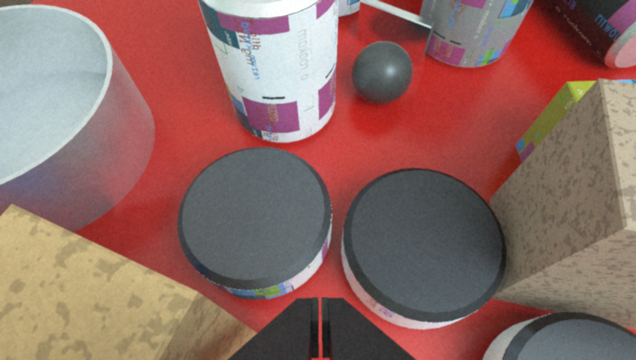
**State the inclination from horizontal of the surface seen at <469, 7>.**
90 degrees

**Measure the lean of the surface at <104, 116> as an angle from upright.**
1 degree

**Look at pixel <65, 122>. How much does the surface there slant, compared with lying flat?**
0 degrees

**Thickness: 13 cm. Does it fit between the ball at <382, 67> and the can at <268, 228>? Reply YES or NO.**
NO

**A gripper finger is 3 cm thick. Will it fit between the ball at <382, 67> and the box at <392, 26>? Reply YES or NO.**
NO

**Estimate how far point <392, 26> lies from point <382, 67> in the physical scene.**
6 cm

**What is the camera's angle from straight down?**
28 degrees

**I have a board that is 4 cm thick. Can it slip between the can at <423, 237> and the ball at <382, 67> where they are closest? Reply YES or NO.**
YES

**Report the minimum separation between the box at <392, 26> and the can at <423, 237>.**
11 cm

